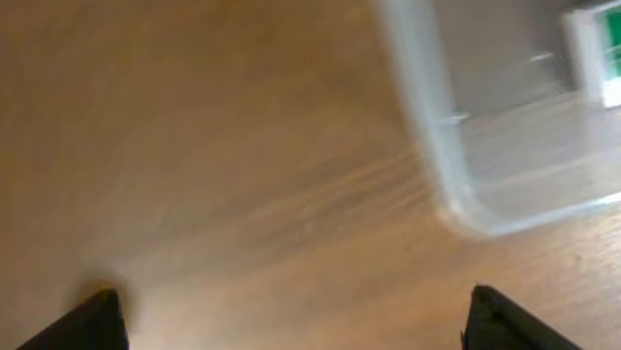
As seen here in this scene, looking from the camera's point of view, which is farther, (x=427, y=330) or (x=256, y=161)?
(x=427, y=330)

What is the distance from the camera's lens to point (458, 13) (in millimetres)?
262

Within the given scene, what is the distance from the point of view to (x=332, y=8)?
10.23 inches

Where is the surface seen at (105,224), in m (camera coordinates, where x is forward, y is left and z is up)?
(0.297, 0.121, -0.029)

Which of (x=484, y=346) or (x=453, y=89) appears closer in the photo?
(x=484, y=346)

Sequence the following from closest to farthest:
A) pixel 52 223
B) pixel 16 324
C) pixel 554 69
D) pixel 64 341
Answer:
pixel 64 341 → pixel 554 69 → pixel 52 223 → pixel 16 324

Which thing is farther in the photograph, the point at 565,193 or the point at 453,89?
the point at 565,193

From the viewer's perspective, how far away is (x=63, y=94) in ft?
0.885

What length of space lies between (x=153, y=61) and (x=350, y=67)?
106 millimetres

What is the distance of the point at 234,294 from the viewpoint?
31.5 centimetres

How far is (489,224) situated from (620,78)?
10.7 centimetres

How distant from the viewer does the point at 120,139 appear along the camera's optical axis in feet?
0.917

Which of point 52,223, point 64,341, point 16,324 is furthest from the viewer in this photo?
point 16,324

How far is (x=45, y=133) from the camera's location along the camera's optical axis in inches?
10.90

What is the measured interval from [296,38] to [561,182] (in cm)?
17.5

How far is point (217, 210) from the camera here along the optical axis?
296 mm

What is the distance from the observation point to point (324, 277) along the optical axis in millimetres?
313

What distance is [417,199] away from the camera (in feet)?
0.979

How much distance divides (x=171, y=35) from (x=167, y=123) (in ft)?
0.160

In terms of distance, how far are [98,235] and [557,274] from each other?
27.9 centimetres

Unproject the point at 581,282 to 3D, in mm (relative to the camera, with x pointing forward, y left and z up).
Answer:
(321, -168, -66)

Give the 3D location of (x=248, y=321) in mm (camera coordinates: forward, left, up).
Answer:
(322, 39, -91)

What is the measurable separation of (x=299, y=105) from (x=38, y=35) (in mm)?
144
